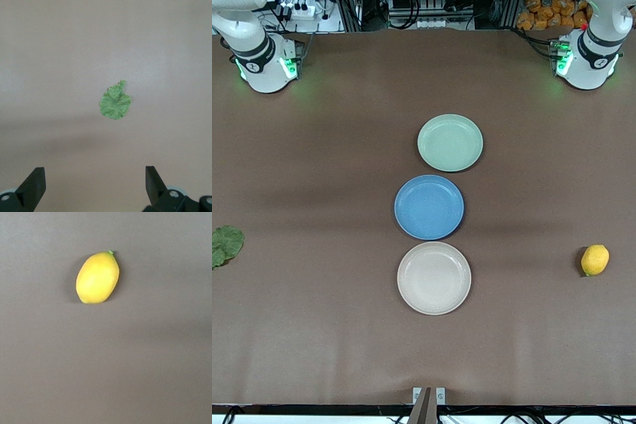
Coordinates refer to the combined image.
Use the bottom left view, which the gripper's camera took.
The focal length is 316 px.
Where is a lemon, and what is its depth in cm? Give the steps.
Pixel: (97, 277)
Endpoints: (97, 253), (97, 302)
Size in the image = 302 - 253 = 49 px
True size ≈ 7.7 cm
Depth = focal length * true size / size in the image = 316 * 7.7 / 49 = 49.7 cm
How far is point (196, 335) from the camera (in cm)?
55.7
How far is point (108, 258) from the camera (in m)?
0.50
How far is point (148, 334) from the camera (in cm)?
56.4
